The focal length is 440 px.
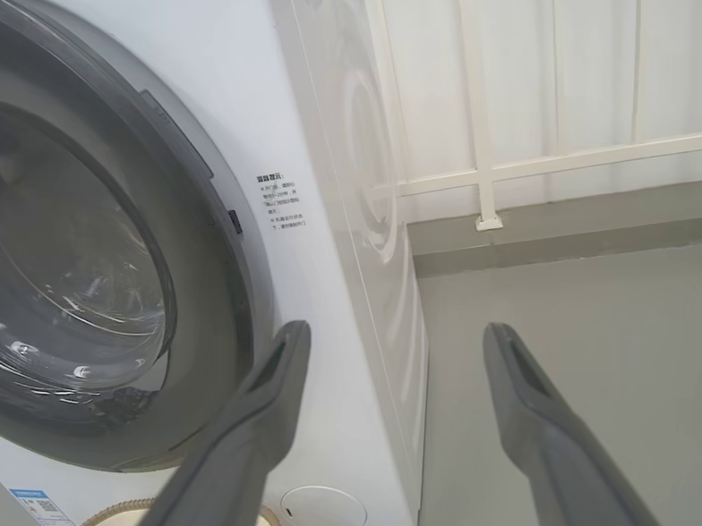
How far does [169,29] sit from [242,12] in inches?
2.18

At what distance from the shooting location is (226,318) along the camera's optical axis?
35.2cm

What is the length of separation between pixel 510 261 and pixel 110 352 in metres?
0.867

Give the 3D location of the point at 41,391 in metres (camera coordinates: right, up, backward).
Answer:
(-0.331, -0.138, -0.480)

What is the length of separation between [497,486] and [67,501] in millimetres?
583

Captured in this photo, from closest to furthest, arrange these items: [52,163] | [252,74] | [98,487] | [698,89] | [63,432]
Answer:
[252,74], [52,163], [63,432], [98,487], [698,89]

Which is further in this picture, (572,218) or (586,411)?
(572,218)

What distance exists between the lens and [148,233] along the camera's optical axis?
35.0 cm

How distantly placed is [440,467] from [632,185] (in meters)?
0.945

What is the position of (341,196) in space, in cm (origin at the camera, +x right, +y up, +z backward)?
(-1.0, 5.9, -39.0)

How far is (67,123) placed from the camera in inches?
12.97

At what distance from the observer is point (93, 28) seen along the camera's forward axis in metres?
0.317

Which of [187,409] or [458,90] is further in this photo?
[458,90]

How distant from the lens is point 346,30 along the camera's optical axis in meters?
0.479

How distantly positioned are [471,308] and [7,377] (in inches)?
30.81

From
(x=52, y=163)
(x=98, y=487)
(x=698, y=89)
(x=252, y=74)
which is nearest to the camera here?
(x=252, y=74)

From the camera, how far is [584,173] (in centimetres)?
112.5

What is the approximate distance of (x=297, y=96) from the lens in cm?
32.3

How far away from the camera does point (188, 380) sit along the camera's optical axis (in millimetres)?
405

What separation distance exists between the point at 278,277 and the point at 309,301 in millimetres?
34

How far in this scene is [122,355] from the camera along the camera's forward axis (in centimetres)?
48.2

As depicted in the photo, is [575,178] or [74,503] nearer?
[74,503]

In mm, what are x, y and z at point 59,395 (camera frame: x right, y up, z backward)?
(-309, -141, -476)
